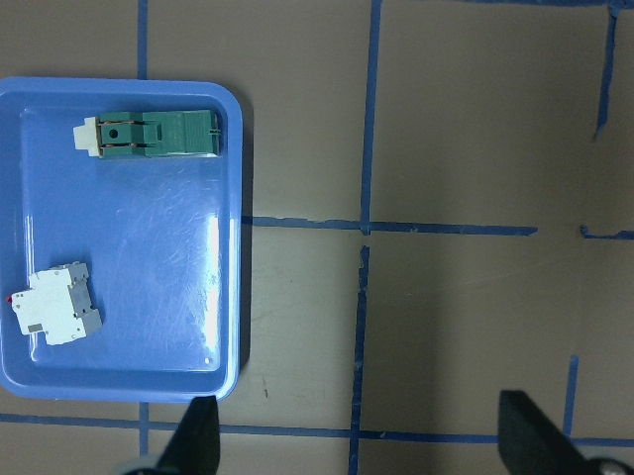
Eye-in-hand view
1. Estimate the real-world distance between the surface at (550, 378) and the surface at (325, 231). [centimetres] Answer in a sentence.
The estimated distance from the surface at (325, 231) to the surface at (550, 378) is 30.2 centimetres.
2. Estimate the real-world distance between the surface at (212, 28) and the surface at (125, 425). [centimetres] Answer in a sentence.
The estimated distance from the surface at (125, 425) to the surface at (212, 28) is 44.8 centimetres.
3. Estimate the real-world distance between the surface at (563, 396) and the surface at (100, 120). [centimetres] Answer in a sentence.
The estimated distance from the surface at (100, 120) to the surface at (563, 396) is 57.3 centimetres.
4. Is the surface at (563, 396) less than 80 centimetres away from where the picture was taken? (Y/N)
Y.
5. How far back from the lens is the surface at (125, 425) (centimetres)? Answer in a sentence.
The surface at (125, 425) appears at a camera distance of 52.5 centimetres.
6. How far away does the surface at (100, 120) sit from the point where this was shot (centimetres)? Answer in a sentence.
Relative to the camera, the surface at (100, 120) sits at a depth of 44.5 centimetres.
